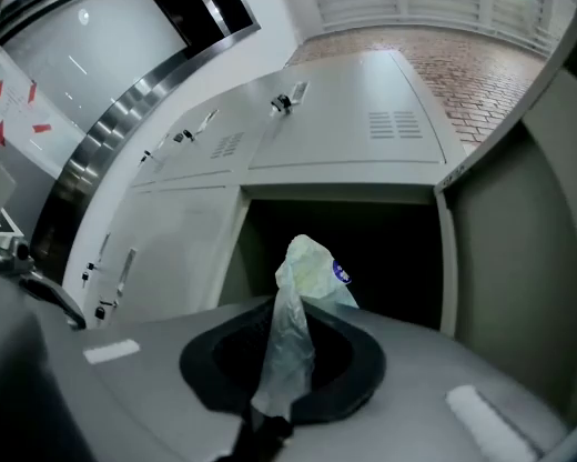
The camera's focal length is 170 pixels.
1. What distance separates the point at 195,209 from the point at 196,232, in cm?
4.6 centimeters
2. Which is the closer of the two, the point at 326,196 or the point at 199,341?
the point at 199,341
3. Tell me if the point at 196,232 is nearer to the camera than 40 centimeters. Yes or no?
yes
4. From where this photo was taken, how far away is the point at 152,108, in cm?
49.7 centimeters
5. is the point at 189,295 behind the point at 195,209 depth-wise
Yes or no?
no
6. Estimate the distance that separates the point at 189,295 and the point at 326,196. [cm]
21.5 centimeters
